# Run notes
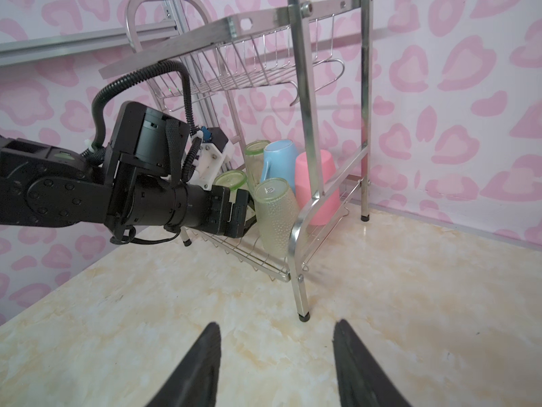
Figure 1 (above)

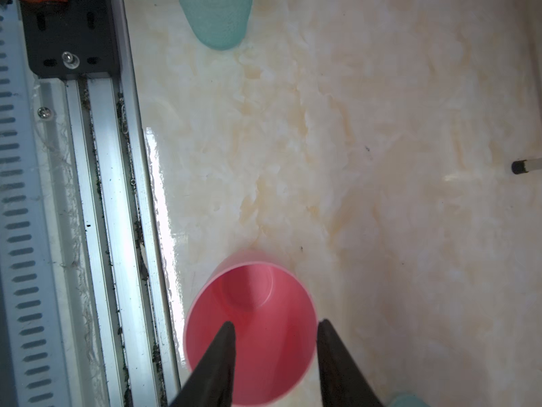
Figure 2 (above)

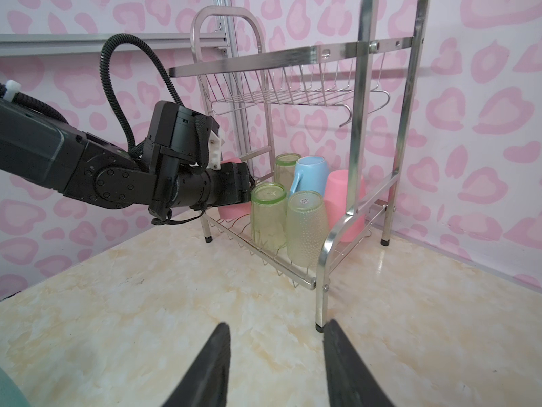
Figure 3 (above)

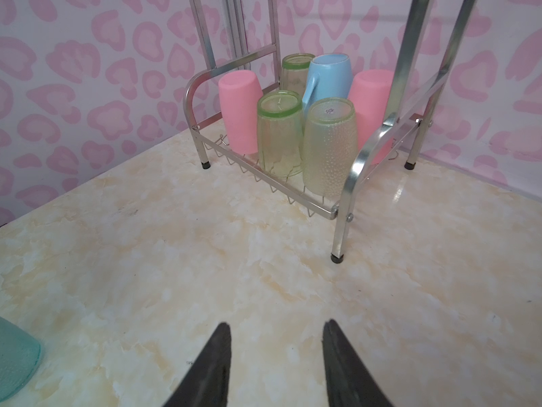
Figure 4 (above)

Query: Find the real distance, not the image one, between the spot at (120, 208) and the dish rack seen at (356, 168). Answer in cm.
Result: Approx. 41.0 centimetres
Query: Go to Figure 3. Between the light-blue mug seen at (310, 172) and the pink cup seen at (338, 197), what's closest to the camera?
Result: The pink cup
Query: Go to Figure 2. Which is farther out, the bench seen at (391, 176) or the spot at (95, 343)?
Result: The bench seen at (391, 176)
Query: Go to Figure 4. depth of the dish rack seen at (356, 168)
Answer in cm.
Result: Approx. 21.5 centimetres
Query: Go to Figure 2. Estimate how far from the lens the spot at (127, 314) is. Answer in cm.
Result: Approx. 21.8 centimetres
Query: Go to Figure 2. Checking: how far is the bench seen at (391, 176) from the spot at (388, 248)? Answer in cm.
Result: Approx. 7.7 centimetres
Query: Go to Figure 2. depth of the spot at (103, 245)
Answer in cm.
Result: Approx. 21.8 centimetres
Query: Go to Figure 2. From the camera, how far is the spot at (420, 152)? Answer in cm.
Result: Approx. 26.8 centimetres
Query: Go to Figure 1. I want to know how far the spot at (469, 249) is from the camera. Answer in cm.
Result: Approx. 35.2 centimetres
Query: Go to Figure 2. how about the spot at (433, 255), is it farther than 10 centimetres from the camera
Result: Yes
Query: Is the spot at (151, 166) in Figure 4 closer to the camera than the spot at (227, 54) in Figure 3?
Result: Yes
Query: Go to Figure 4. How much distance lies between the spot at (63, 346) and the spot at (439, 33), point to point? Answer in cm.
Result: Approx. 64.8 centimetres
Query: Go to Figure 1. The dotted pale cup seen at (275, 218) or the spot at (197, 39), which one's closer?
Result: The spot at (197, 39)
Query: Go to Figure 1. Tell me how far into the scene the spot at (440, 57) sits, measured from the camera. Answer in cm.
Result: Approx. 32.7 centimetres
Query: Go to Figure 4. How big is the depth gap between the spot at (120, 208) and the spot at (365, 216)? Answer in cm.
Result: Approx. 7.1 centimetres
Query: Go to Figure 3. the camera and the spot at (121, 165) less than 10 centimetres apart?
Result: No
